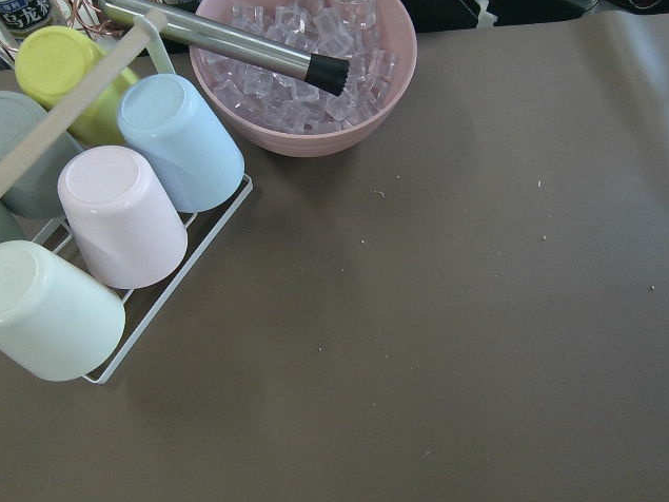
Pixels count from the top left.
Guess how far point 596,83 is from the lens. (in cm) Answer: around 55.3 centimetres
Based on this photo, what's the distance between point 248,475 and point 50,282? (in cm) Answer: around 22.4 centimetres
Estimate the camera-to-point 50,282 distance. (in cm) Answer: around 28.3 centimetres
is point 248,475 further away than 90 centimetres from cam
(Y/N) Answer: N
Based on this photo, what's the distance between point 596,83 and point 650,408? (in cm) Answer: around 35.1 centimetres
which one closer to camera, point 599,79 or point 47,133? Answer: point 47,133
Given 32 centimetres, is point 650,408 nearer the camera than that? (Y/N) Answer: N
